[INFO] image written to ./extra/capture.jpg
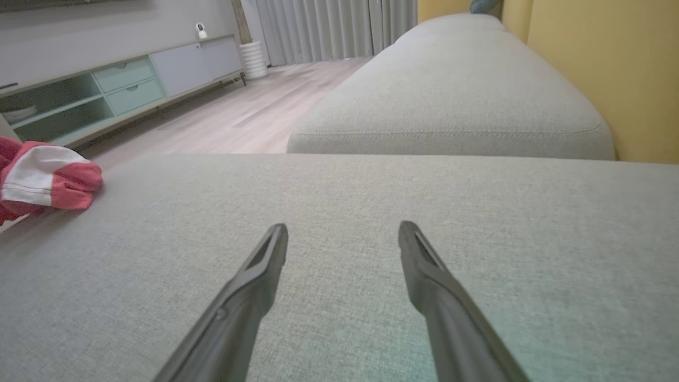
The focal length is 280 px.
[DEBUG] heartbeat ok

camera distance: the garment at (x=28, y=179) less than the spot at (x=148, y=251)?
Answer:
no
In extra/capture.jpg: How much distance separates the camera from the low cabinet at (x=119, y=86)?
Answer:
1.89 meters
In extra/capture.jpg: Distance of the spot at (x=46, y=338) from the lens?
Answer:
0.16 meters
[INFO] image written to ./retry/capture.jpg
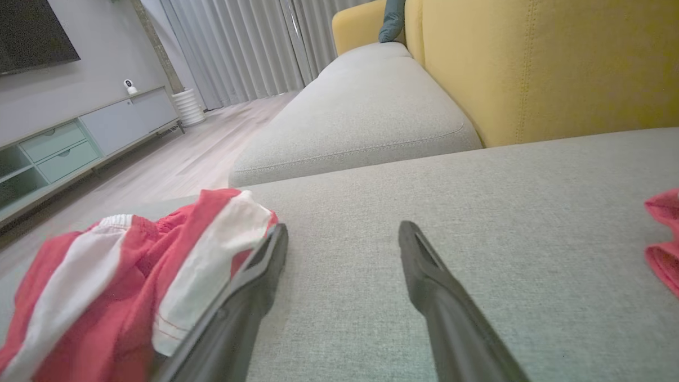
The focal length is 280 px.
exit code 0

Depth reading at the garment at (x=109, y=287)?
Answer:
0.16 meters
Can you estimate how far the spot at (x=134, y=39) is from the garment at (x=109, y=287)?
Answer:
3.64 meters
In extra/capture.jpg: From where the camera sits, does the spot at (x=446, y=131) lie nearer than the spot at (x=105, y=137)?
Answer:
yes
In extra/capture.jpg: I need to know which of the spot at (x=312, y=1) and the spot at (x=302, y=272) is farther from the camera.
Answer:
the spot at (x=312, y=1)
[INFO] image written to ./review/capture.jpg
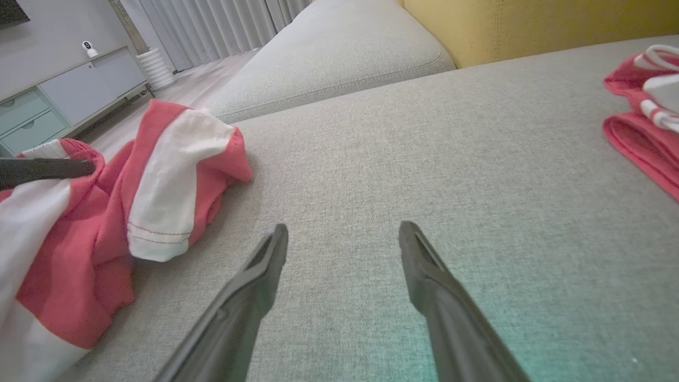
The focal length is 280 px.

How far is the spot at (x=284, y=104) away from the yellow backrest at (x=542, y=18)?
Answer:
0.44 meters
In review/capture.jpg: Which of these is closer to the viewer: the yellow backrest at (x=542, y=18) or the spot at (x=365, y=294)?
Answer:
the spot at (x=365, y=294)
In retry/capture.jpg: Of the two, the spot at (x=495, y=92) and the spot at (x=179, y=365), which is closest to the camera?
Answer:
the spot at (x=179, y=365)
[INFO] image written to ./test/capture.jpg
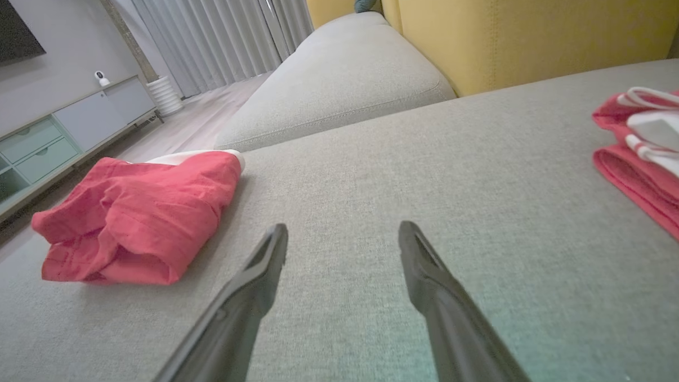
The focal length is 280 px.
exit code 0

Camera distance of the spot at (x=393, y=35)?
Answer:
1.01 meters
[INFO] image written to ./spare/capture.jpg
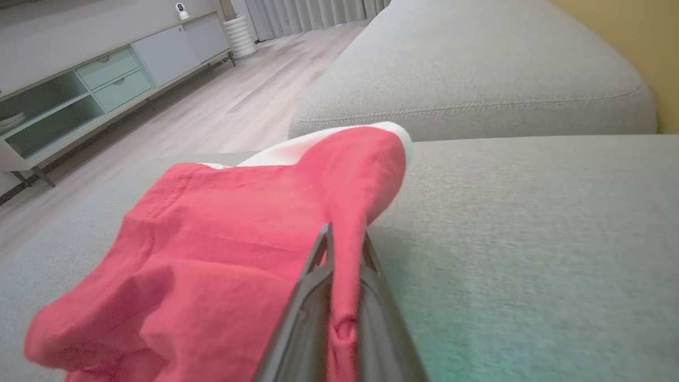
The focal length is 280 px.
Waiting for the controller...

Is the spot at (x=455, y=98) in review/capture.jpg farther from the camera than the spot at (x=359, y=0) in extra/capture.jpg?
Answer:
no
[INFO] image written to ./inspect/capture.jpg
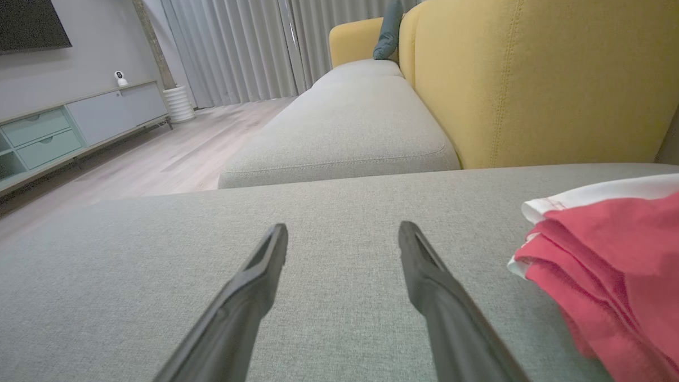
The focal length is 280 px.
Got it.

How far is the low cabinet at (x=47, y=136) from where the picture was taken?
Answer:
1.80 meters
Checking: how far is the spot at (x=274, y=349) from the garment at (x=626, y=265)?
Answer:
0.20 meters
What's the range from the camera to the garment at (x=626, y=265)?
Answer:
0.12 meters
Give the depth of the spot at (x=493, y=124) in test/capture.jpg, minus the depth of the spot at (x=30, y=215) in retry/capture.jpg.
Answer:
-1.58 meters
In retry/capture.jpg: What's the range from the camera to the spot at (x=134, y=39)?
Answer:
2.82 meters
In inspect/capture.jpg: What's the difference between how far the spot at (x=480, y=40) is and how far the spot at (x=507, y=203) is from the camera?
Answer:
0.20 meters
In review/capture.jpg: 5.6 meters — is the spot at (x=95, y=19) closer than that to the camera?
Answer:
yes
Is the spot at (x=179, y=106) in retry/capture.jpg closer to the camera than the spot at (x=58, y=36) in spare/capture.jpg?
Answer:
no
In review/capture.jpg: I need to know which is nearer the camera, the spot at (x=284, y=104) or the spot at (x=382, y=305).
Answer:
the spot at (x=382, y=305)
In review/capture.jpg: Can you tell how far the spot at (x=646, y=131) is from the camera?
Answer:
0.14 meters
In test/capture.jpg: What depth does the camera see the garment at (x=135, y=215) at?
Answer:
0.19 meters
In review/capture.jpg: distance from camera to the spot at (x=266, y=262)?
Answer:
0.08 meters
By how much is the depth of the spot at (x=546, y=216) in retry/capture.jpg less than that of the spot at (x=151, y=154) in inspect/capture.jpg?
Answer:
1.99 meters
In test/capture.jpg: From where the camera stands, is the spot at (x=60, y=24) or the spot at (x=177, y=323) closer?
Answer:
the spot at (x=177, y=323)
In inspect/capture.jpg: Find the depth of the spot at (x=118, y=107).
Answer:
2.37 meters
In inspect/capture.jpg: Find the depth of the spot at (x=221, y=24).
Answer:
3.43 meters
